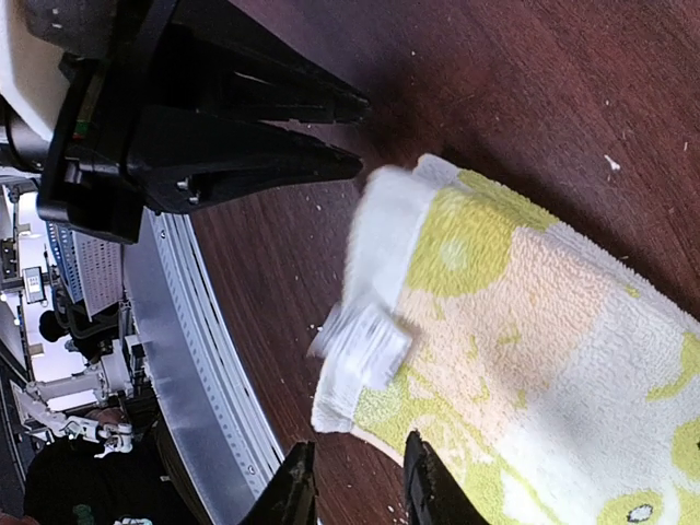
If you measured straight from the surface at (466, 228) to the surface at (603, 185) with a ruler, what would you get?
approx. 0.044 meters
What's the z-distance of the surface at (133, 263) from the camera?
approx. 0.597 meters
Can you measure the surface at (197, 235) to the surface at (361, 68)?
approx. 0.234 meters
